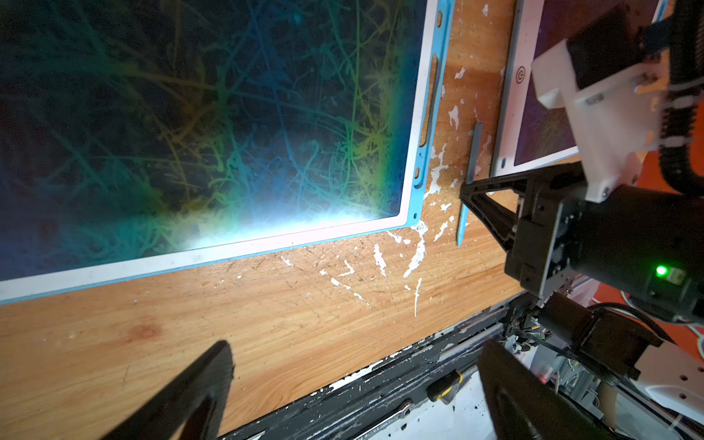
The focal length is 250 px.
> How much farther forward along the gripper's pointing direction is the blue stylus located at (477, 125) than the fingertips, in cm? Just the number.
16.9
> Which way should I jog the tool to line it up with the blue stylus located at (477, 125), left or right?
right
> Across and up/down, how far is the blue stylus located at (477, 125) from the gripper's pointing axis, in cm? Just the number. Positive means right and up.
11.2, 5.5
